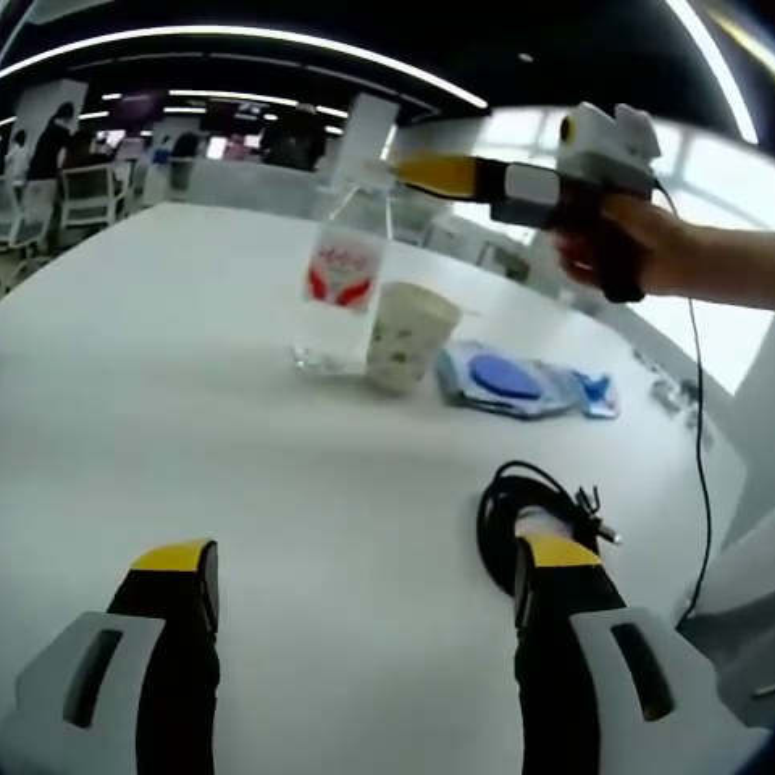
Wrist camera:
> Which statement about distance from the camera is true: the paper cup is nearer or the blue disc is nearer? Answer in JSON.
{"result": "the paper cup is nearer"}
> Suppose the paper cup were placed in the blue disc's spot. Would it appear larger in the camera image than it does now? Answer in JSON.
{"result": "no"}
